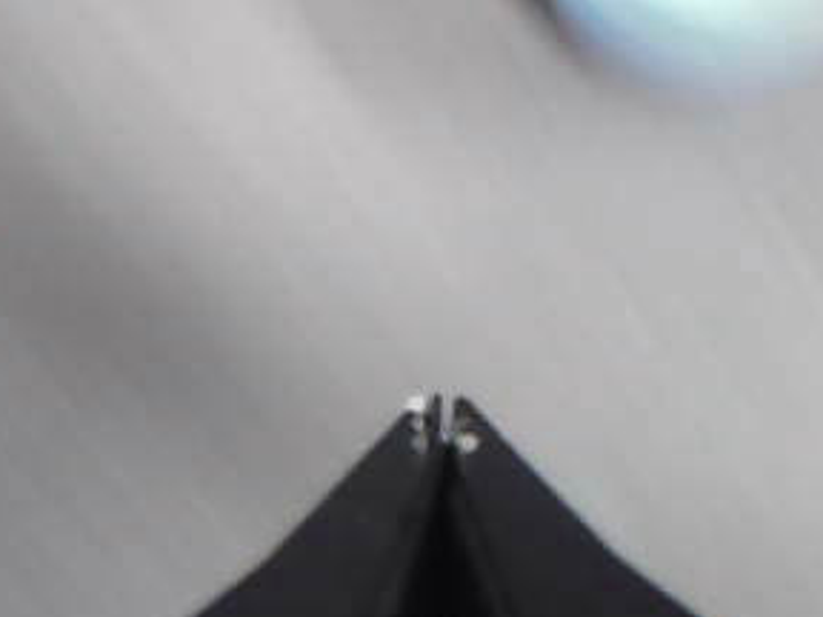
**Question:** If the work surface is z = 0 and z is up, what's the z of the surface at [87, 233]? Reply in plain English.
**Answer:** The surface at [87, 233] is 0 millimeters above the work surface.

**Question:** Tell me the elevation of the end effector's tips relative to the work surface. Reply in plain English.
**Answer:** The fingertips are 325 millimeters off the work surface.

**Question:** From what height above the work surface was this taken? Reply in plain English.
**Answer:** The lens's height over the work surface is 456 millimeters.

